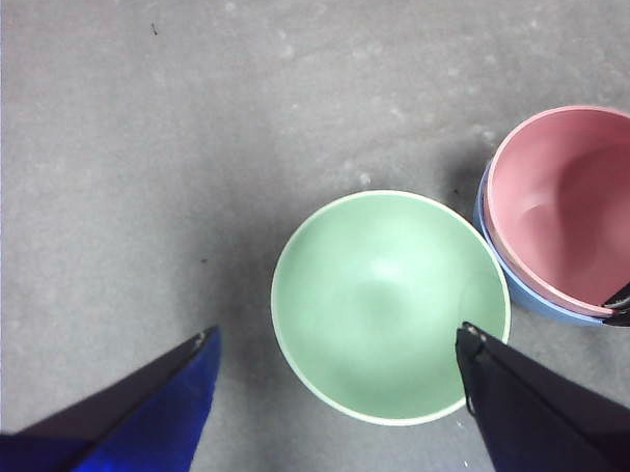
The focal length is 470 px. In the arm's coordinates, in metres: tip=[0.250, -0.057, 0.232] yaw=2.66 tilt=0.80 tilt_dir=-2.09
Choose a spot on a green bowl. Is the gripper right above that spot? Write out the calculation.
Green bowl: pixel (389, 307)
Spot straight below the gripper: (333, 406)
Offset right in the image ≈ 0.043 m
Offset up in the image ≈ 0.079 m
Image right, in the arm's axes = (cos(yaw), sin(yaw)) = (cos(2.66), sin(2.66)) = (-0.886, 0.463)
Image up, in the arm's axes = (-sin(yaw), cos(yaw)) = (-0.463, -0.886)
Move = offset right * image right + offset up * image up = 0.043 * (-0.886, 0.463) + 0.079 * (-0.463, -0.886) = (-0.075, -0.050) m
New position = tip + move = (0.250, -0.057) + (-0.075, -0.050) = (0.175, -0.107) m
Length of the move = sqrt((-0.075)^2 + (-0.050)^2) = 0.090 m
Lined up (within 0.02 m)? 0.090 >= 0.02, so no
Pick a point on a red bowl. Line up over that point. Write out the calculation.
Red bowl: pixel (571, 207)
Spot straight below the gripper: (333, 406)
Offset right in the image ≈ 0.197 m
Offset up in the image ≈ 0.162 m
Image right, in the arm's axes = (cos(yaw), sin(yaw)) = (cos(2.66), sin(2.66)) = (-0.886, 0.463)
Image up, in the arm's axes = (-sin(yaw), cos(yaw)) = (-0.463, -0.886)
Move = offset right * image right + offset up * image up = 0.197 * (-0.886, 0.463) + 0.162 * (-0.463, -0.886) = (-0.250, -0.052) m
New position = tip + move = (0.250, -0.057) + (-0.250, -0.052) = (0.000, -0.109) m
Length of the move = sqrt((-0.250)^2 + (-0.052)^2) = 0.255 m
Lined up to begin with (within 0.02 m)? 0.255 >= 0.02, so no
